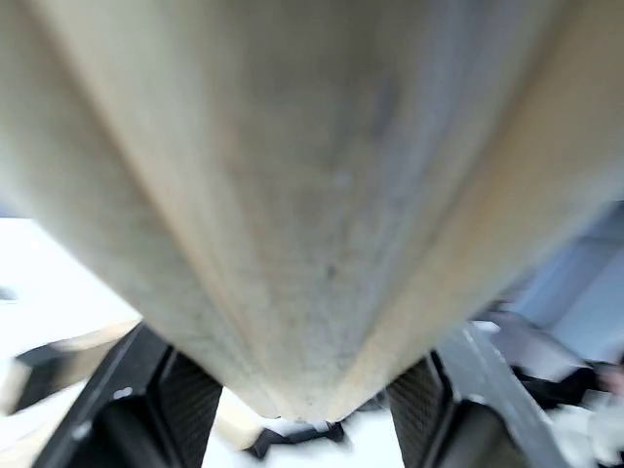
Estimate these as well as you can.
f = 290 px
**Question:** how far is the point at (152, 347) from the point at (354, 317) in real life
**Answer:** approximately 4.2 centimetres

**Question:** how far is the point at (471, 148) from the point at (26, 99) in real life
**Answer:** approximately 5.2 centimetres

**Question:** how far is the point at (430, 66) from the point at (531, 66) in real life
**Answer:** approximately 1.1 centimetres

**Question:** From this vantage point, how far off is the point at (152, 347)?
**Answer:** approximately 6.1 centimetres

